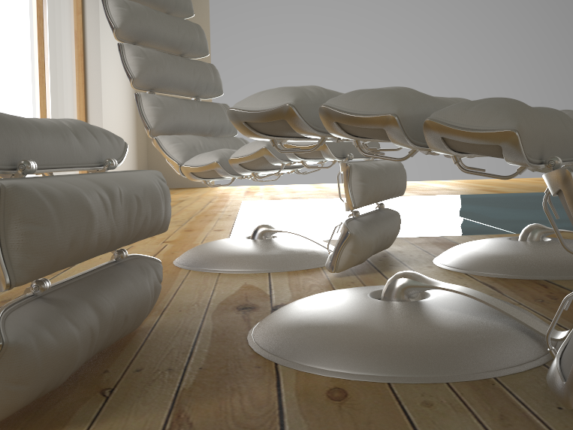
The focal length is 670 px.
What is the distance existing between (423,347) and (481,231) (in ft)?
5.88

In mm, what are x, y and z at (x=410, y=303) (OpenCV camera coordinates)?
(211, 149, 1140)

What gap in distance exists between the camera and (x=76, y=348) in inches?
35.4

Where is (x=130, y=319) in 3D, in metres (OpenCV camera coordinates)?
(-0.26, 0.17, 1.11)

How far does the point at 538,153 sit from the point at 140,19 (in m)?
1.46

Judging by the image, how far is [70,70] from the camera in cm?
497

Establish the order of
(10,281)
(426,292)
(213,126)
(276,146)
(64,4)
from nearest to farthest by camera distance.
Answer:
(10,281) → (276,146) → (426,292) → (213,126) → (64,4)

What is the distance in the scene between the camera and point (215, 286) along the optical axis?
1.68 m

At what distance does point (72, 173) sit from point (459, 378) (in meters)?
4.48

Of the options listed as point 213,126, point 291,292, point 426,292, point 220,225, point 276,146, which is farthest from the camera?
point 220,225

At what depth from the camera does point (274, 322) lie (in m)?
1.18

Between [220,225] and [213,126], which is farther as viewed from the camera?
[220,225]

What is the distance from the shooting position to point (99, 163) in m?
1.16

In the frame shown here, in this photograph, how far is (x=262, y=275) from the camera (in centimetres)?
182

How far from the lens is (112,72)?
571cm

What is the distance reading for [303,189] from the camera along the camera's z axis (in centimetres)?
650

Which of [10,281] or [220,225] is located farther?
[220,225]

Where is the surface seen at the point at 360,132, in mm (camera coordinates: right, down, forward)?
(106, -119, 954)

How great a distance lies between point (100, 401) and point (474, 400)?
0.49m

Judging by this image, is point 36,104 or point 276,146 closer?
point 276,146

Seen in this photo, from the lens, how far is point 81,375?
3.35ft

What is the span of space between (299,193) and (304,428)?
195 inches

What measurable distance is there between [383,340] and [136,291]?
42cm
